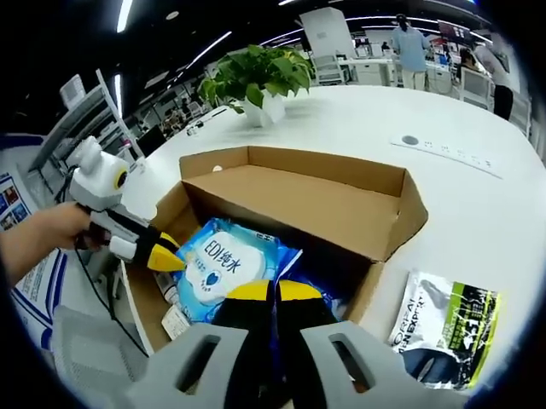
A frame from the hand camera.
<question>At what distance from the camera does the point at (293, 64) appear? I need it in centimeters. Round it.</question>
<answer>41</answer>
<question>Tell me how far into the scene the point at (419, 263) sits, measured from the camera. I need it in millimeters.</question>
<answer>142</answer>
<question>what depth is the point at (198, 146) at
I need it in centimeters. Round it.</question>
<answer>71</answer>
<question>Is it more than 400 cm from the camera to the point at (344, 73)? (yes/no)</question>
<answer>no</answer>
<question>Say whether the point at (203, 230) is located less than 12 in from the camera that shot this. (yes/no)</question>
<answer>yes</answer>
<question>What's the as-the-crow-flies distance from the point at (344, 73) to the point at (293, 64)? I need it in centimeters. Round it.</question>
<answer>285</answer>
